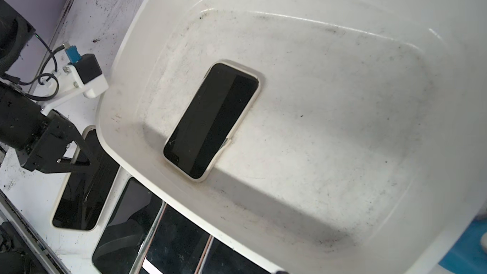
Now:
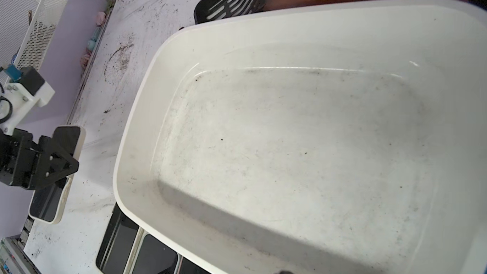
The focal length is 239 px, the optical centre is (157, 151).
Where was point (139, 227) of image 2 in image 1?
[120, 167]
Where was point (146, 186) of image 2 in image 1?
[130, 127]
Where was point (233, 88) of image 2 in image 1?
[240, 34]
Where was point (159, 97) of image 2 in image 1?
[156, 31]
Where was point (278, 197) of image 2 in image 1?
[265, 156]
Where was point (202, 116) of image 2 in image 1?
[201, 61]
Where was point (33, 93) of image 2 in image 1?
moved
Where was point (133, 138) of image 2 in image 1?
[122, 72]
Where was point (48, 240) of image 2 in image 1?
[22, 173]
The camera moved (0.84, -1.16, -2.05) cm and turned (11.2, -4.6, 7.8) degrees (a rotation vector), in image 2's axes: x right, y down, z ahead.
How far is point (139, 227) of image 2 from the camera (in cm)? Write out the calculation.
Match in image 1: (120, 167)
Lens distortion: small
Corrected for the turn = (120, 167) rotated by (-11.2, 4.6, -7.8) degrees = (144, 218)
Parallax in y = 218 - 227 = -9 px, too small to triangulate
Estimated depth: about 40.7 cm
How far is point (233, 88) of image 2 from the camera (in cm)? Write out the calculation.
Match in image 1: (240, 34)
Lens distortion: small, but non-square pixels can throw off triangulation
Estimated depth: about 37.9 cm
